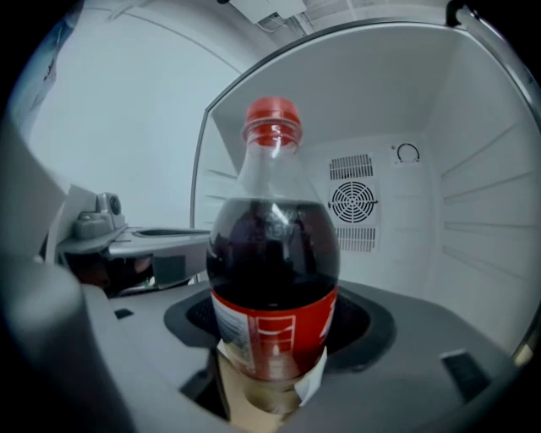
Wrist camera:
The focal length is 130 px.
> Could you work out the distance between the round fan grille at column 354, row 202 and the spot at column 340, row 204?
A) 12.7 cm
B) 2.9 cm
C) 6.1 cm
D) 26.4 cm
B)
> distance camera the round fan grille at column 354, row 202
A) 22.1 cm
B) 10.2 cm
A)
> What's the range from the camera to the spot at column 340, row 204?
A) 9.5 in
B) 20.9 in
A)
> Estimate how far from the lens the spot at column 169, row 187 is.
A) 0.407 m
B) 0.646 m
A)
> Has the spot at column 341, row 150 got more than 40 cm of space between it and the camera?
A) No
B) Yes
A)
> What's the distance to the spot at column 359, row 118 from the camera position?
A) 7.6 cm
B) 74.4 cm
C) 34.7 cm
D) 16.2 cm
D)
